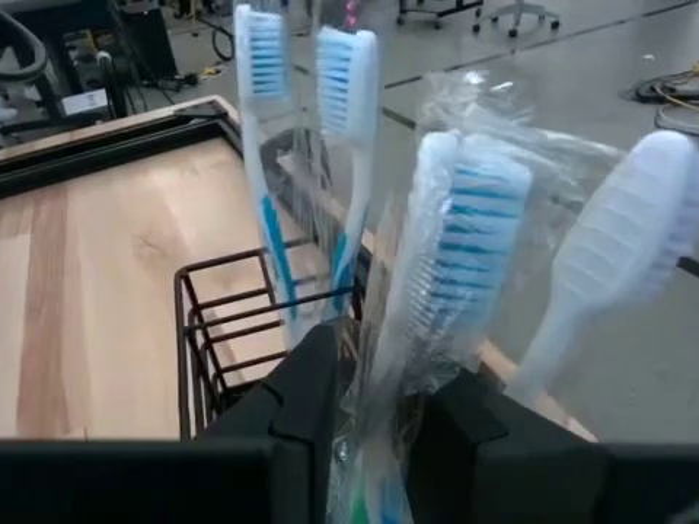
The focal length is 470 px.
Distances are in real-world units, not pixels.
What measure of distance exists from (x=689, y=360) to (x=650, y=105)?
1.832 m

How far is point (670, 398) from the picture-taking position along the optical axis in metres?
1.219

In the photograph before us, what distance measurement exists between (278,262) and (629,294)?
0.440 ft

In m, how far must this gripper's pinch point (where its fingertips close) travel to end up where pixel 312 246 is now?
0.083

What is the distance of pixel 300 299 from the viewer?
0.193 meters

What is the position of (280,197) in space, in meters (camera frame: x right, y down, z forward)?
(-0.027, -0.025, 0.180)

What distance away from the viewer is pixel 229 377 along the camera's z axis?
0.918ft

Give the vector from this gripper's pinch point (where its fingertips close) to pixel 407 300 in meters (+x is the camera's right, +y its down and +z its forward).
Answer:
(0.007, -0.012, -0.026)

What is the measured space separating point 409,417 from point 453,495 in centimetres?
1.7

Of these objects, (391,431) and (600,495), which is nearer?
(600,495)

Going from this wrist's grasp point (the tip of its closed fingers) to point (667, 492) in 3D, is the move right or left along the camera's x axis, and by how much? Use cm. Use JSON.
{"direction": "right", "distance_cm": 2.1}

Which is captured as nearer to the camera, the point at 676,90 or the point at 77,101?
the point at 676,90

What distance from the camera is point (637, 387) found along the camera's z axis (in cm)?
124.7

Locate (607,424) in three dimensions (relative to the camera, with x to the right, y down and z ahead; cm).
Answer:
(61.4, 38.7, 117.0)

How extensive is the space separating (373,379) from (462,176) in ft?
0.139

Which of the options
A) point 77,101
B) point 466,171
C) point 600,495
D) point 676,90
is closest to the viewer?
point 600,495

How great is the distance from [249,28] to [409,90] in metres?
3.157

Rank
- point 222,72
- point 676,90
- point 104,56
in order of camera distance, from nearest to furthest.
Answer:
1. point 104,56
2. point 676,90
3. point 222,72

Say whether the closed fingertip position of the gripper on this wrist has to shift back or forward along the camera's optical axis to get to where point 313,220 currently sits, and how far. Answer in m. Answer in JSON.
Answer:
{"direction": "forward", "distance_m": 0.069}

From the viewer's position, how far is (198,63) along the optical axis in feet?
12.998

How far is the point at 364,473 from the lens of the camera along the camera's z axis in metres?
0.099

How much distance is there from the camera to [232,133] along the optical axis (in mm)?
556

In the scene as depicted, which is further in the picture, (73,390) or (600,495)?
(73,390)

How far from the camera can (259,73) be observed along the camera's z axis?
15.0 centimetres

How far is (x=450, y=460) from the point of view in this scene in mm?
68

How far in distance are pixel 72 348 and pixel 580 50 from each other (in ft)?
12.923

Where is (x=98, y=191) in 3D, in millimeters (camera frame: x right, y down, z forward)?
(-273, -77, 494)
